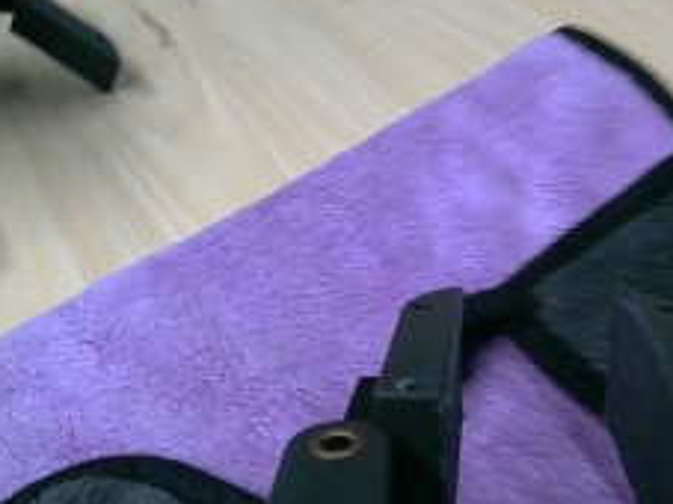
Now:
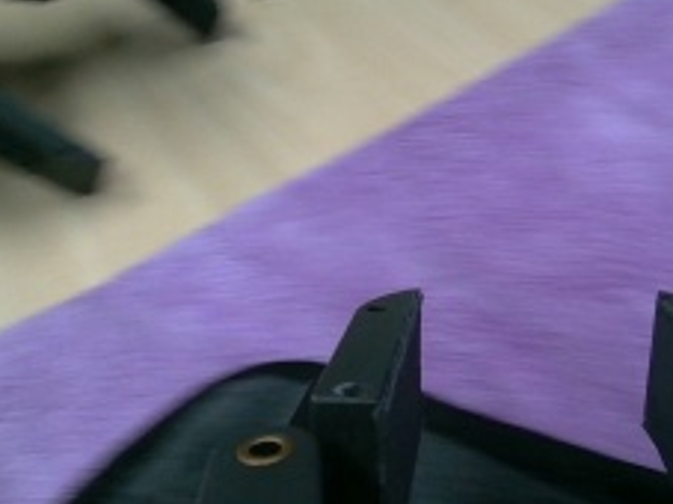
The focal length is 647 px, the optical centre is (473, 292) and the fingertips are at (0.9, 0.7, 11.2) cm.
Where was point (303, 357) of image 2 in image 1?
[143, 451]
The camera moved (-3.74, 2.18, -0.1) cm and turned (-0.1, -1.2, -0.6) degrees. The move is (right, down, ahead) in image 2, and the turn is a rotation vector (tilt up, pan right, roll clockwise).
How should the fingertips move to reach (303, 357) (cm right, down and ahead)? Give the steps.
In image 1: (143, 451)
Lens distortion: small
With the camera's turn undone = (143, 451) rotated by (0.1, 1.2, 0.6) degrees = (158, 445)
Shift in x = 158 - 303 = -145 px
Pixels from centre = 158 - 473 = -315 px
Depth = (focal length × move right - pixels from centre × move ahead) / shift = (647 × (-3.74) - (-315) × (-0.1)) / (-145) = (-2419.78 - 31.5) / (-145) = -2451.28 / (-145) = 16.9 cm
Right of the camera = (x - centre x) × depth / focal length = (303 - 473) × 16.9 / 647 = -4.4 cm
Down from the camera = (y - centre y) × depth / focal length = (357 - 292) × 16.9 / 647 = 1.7 cm
From the fingertips = (right, down, depth) - fingertips = (-4.4, 1.7, 16.9) - (0.9, 0.7, 11.2) = (-5.3, 1.0, 5.7) cm
Would the fingertips close on that exact spot? no
